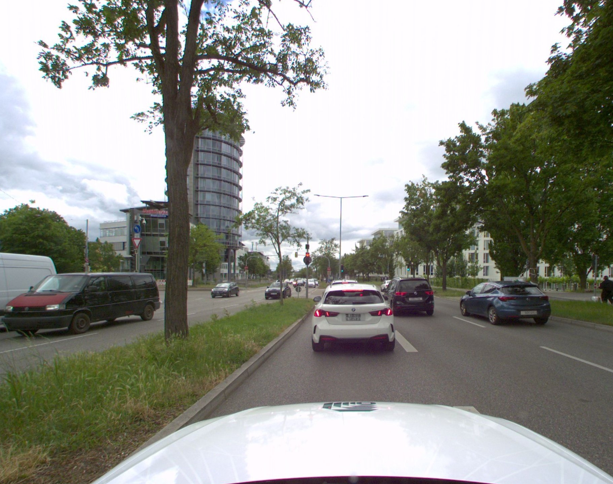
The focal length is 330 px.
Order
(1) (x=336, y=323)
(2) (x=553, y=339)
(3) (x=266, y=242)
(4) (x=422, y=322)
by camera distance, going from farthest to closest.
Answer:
1. (3) (x=266, y=242)
2. (4) (x=422, y=322)
3. (2) (x=553, y=339)
4. (1) (x=336, y=323)

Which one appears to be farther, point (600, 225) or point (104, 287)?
point (600, 225)

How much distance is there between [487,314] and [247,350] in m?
8.64

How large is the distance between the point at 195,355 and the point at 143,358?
93 centimetres

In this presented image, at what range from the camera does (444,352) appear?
6.30m

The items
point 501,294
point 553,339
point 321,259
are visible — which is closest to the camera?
point 553,339

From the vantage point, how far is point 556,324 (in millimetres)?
9279

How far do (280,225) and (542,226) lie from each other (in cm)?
1344

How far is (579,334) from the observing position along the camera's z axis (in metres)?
7.64

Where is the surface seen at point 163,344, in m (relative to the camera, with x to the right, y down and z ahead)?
(-2.54, 1.86, 6.07)

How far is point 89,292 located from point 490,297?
1324 cm

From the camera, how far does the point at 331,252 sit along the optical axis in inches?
2632

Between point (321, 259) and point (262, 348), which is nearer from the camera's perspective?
point (262, 348)

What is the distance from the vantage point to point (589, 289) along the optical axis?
26.1 m

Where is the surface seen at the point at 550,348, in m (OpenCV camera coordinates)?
(5.27, 2.24, 6.25)

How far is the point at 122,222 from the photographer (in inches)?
3238

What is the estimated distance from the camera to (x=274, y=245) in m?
16.5

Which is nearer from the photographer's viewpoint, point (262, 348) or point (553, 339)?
point (262, 348)

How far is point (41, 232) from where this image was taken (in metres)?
52.5

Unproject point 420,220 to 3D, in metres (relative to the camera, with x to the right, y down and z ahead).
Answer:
(10.71, -1.94, 29.51)

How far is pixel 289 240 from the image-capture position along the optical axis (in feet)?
56.0

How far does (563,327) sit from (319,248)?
71.4 meters

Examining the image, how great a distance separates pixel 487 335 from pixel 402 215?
2628cm
